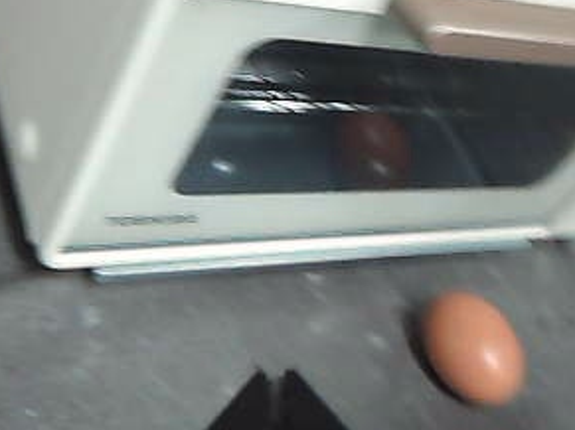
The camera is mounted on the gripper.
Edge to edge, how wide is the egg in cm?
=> 4.6 cm
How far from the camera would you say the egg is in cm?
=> 44.5 cm
